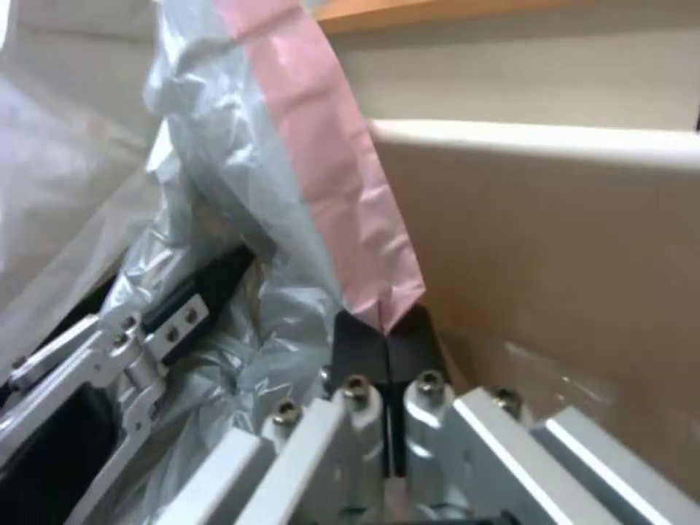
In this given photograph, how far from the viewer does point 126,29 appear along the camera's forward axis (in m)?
0.318

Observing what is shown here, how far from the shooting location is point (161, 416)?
0.159 meters

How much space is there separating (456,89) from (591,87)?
110 mm

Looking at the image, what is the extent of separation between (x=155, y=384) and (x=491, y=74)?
0.966 feet

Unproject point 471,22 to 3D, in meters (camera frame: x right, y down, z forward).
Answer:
(0.098, -0.145, 0.284)

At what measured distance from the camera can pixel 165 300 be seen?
0.158 metres

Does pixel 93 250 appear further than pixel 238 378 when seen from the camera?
Yes

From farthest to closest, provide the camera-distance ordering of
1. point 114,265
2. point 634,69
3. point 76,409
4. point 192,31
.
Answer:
point 114,265, point 634,69, point 76,409, point 192,31

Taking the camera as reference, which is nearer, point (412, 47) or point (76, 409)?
point (76, 409)

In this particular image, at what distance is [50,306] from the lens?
344 millimetres

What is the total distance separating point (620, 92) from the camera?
0.786ft

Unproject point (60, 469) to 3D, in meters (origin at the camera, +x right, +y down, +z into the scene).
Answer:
(-0.110, 0.059, 0.133)

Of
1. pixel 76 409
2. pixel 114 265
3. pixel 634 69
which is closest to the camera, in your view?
pixel 76 409

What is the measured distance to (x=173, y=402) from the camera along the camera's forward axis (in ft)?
0.525

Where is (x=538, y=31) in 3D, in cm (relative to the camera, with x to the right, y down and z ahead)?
(13.7, -12.6, 25.5)

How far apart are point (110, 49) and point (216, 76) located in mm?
290

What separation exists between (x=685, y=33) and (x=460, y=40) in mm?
145

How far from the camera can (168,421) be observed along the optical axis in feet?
0.519

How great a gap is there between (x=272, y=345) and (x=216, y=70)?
0.287 feet

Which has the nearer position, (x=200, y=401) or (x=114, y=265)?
(x=200, y=401)

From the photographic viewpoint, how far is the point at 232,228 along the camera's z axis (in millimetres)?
165

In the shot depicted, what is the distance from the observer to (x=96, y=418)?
14.2 cm

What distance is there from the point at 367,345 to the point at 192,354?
98 mm
